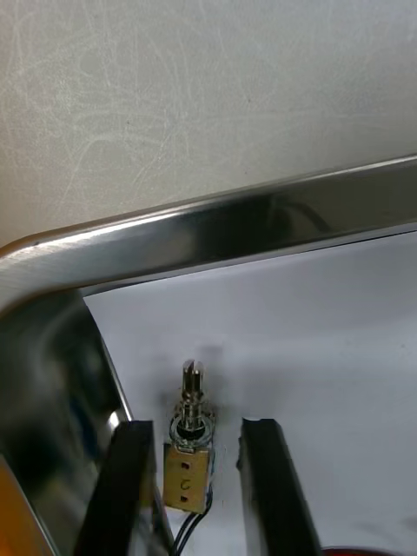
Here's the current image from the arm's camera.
### Which one's nearer, pixel (335, 547) or pixel (111, 184)?
Pixel (111, 184)

### Find the depth of pixel (234, 217). Measure in mm.
Approximately 64 mm

### Which is closer to the camera if you compare pixel (349, 15) and pixel (340, 483)?
Pixel (349, 15)

### What's the camera's distance to pixel (82, 74) (mm)?
Approximately 84 mm

### Quick sanity check: pixel (393, 503) more than 60 mm out from the camera?
Yes

### Kindly provide the distance between pixel (82, 74) and pixel (340, 483). Measure in mm.
Approximately 150 mm

### Q: distance between pixel (335, 547) and pixel (393, 503) (mm)?
Approximately 29 mm

